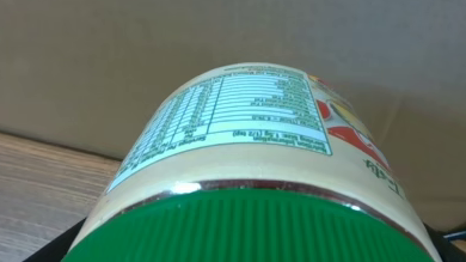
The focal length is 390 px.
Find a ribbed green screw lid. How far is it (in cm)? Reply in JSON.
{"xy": [239, 245], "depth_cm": 5.3}
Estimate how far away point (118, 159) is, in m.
0.332
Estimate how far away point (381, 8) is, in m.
0.160
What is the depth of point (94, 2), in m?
0.203
